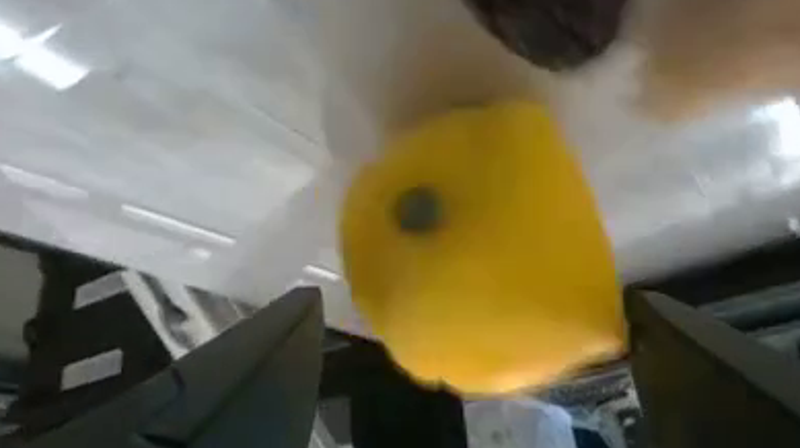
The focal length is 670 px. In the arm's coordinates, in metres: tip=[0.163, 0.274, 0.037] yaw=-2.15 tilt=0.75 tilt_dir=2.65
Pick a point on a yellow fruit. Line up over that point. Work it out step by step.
Yellow fruit: at (488, 309)
Spot straight below the gripper: (460, 121)
Gap right in the image ≈ 0.000 m
Gap up in the image ≈ 0.012 m (measured parallel to the ground, though from here the point appears below the landing spot)
Image right, in the arm's axes = (cos(yaw), sin(yaw)) = (cos(-2.15), sin(-2.15)) = (-0.547, -0.837)
Image up, in the arm's axes = (-sin(yaw), cos(yaw)) = (0.837, -0.547)
Move = gap right × image right + gap up × image up = 0.000 × (-0.547, -0.837) + 0.012 × (0.837, -0.547) = (0.010, -0.007) m
New position = tip + move = (0.163, 0.274) + (0.010, -0.007) = (0.173, 0.267) m
Length of the move = √(0.010² + (-0.007)²) = 0.012 m
Lined up already (within 0.02 m)? 0.012 < 0.02, so yes
